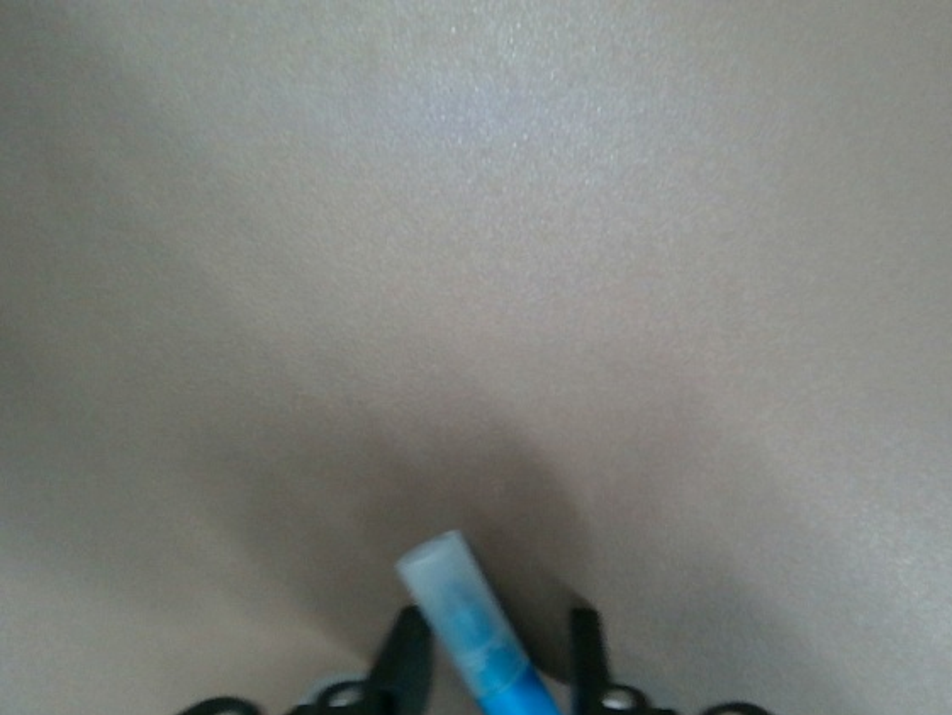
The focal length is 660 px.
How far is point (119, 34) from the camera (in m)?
0.138
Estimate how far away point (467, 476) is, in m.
0.153
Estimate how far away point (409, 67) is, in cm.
14.0
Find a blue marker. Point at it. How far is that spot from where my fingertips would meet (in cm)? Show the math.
Where the fingertips would meet: at (503, 649), depth: about 16.4 cm
Blue marker: at (438, 569), depth: about 14.6 cm
Forward = object depth - fingertip depth = 14.6 - 16.4 = -1.8 cm
Right of the fingertips: about -1.3 cm
Down from the fingertips: about -2.4 cm
Distance = sqrt(forward^2 + right^2 + down^2) = sqrt((-1.8)^2 + (-1.3)^2 + (-2.4)^2) = 3.3 cm
